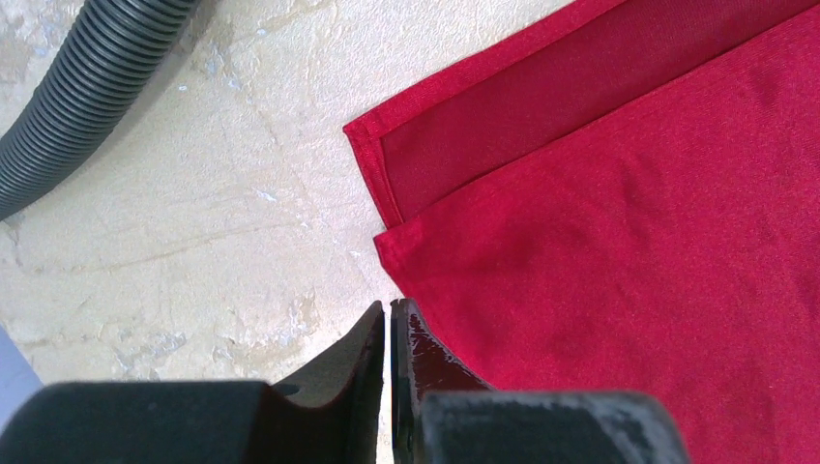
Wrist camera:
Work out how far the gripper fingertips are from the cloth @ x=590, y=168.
82 mm
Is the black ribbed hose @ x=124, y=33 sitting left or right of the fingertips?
left
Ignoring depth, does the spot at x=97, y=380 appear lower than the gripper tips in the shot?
yes
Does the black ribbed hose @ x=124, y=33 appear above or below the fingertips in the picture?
above
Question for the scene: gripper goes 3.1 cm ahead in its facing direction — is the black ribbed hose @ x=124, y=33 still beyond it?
yes
